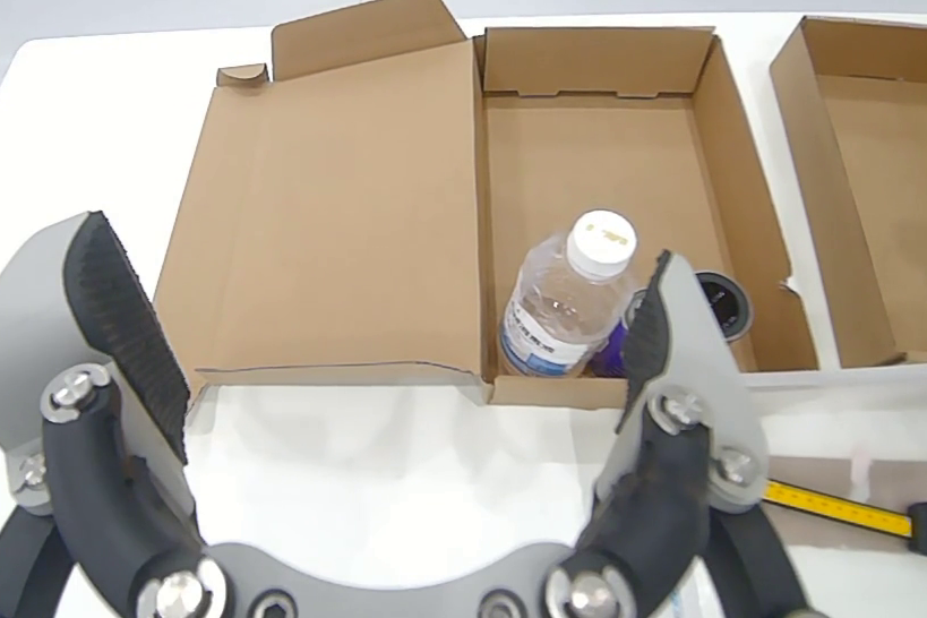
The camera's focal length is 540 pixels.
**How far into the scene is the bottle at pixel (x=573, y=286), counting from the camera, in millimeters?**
285mm

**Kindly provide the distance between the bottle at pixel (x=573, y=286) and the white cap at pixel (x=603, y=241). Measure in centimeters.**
3.5cm

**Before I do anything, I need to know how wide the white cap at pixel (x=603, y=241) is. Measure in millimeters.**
31mm

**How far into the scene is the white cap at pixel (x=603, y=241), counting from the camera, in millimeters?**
261mm

